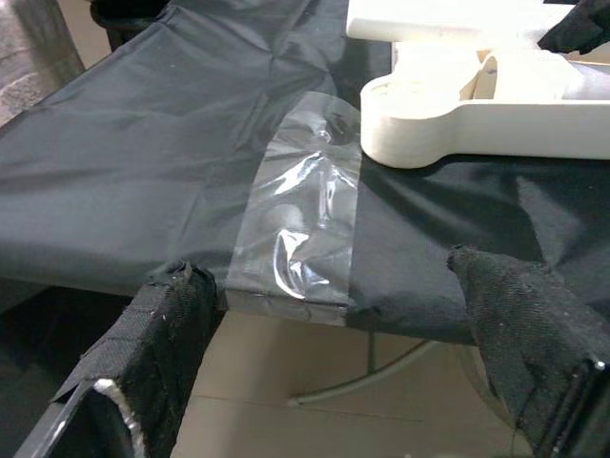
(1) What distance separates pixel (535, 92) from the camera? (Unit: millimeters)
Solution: Looks like 236 millimeters.
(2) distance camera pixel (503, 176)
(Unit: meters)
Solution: Close to 0.252 meters.
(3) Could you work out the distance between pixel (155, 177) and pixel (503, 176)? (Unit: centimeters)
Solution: My estimate is 23.2 centimeters.
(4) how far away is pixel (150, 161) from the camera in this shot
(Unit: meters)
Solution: It's roughly 0.283 meters from the lens.
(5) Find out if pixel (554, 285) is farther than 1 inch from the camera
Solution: Yes.
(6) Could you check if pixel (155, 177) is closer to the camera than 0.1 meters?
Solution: No.
